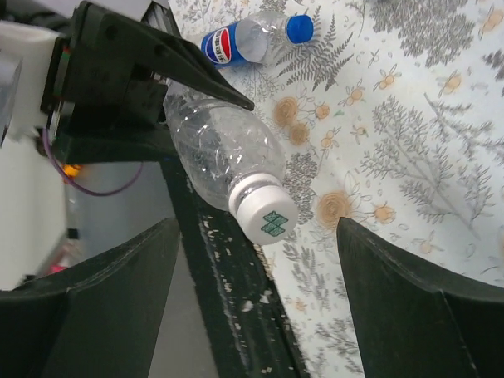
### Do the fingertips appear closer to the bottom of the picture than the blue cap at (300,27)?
yes

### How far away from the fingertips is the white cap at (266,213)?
1.1 cm

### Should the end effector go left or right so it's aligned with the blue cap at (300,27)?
right

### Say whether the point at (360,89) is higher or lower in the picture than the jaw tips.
higher

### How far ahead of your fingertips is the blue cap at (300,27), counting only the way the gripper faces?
29.1 cm

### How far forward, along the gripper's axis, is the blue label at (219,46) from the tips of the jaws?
34.3 cm

